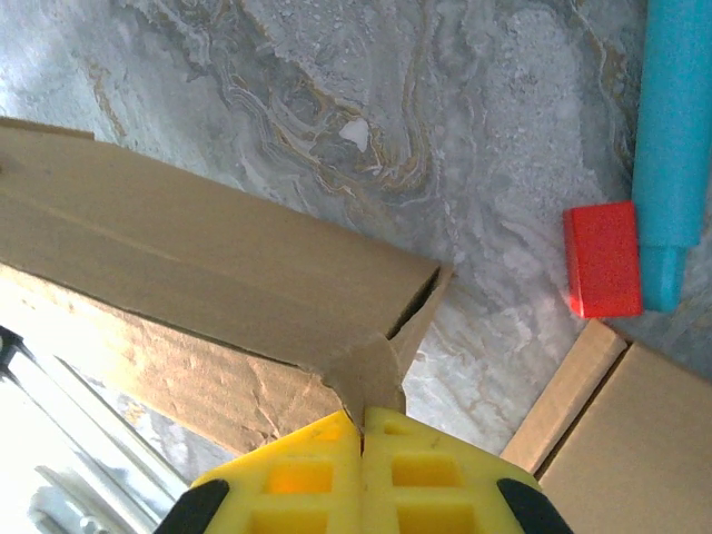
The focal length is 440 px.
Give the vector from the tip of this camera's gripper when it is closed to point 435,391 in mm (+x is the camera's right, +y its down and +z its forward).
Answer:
(50, 45, 191)

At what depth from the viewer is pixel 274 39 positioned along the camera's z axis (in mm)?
295

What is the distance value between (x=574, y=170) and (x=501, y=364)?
0.12m

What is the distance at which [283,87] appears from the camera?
0.971 feet

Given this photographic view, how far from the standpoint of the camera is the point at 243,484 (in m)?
0.06

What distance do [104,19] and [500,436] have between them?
41.6cm

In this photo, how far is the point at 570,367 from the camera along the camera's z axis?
0.24 meters

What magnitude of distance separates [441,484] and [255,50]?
1.004 ft

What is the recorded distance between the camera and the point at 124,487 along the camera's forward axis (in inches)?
14.13

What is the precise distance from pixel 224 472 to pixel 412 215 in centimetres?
23.0

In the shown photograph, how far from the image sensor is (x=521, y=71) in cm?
25.7

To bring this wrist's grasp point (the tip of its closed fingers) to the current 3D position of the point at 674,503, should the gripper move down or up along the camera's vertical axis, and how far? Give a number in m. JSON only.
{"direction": "down", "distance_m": 0.075}

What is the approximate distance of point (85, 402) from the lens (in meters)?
0.36

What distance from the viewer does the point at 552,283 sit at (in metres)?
0.26

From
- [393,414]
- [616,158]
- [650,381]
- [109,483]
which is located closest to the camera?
[393,414]

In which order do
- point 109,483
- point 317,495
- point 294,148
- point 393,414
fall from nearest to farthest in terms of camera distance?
point 317,495, point 393,414, point 294,148, point 109,483

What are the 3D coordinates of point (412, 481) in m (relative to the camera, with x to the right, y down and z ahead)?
(0.009, 0.036, 0.072)

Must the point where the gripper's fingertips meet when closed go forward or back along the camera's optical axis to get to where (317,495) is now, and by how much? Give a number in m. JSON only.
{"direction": "back", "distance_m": 0.033}

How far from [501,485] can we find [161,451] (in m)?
0.35

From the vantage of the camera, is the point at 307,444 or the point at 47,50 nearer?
the point at 307,444

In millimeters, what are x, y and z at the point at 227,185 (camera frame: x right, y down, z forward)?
(-92, -58, 307)

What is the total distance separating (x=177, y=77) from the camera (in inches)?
12.46

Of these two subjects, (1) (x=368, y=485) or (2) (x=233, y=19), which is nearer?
(1) (x=368, y=485)

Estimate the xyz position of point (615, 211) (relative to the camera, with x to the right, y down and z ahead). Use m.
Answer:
(0.134, -0.029, 0.223)

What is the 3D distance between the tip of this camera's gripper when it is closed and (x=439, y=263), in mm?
191

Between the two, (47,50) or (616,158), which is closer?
(616,158)

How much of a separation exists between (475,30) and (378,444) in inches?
10.43
